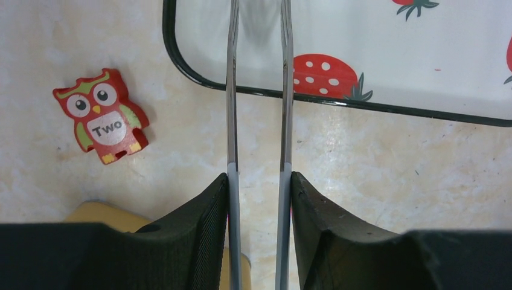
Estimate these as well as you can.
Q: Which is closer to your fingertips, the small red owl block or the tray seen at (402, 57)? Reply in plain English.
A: Between the tray and the small red owl block, the end-of-arm tool is nearest to the small red owl block.
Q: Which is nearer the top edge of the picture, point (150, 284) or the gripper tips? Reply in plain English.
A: The gripper tips are closer to the top edge than point (150, 284).
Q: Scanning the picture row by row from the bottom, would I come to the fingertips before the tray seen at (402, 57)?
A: Yes.
